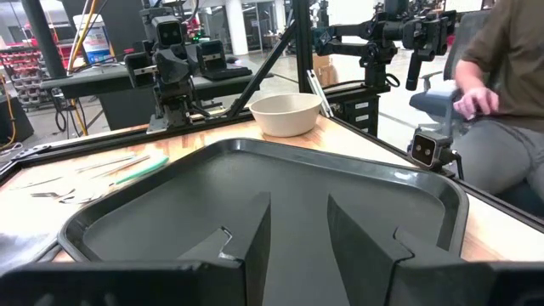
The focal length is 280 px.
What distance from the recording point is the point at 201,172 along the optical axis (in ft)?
1.645

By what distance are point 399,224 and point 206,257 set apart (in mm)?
306

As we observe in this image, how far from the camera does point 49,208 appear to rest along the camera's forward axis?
0.453 meters

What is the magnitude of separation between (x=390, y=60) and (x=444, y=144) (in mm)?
539

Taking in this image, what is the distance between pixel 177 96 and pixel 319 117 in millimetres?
361

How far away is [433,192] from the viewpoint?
0.362m

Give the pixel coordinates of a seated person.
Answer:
(501, 101)

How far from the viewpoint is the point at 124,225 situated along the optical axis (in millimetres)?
383

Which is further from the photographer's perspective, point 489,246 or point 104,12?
point 104,12

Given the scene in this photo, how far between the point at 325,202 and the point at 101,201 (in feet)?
1.090

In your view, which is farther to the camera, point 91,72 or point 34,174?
point 91,72

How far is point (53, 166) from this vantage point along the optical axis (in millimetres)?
617

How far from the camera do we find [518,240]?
11.27 inches

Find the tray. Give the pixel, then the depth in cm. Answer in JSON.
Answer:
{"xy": [170, 204], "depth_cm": 41.9}

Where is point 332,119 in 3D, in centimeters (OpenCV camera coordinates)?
(14.7, -9.1, 69.4)

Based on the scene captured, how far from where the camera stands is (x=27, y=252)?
36.0cm

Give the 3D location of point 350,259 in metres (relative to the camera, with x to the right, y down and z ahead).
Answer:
(0.022, 0.031, 0.081)

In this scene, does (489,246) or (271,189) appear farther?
(271,189)

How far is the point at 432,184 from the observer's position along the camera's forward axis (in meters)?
0.370
